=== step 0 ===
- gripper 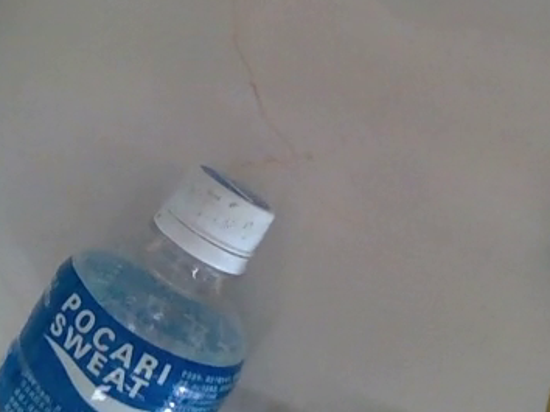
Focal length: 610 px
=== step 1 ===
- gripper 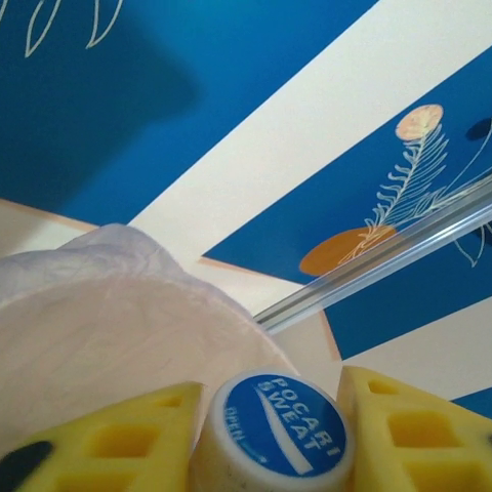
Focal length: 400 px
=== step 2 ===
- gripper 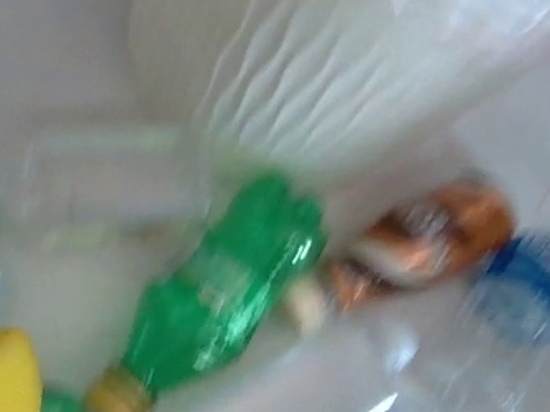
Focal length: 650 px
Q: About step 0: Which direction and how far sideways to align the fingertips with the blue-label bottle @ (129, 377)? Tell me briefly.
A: 0.034 m to the left, more or less.
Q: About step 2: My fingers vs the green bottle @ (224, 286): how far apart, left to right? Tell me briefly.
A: It's 0.037 m to the left.
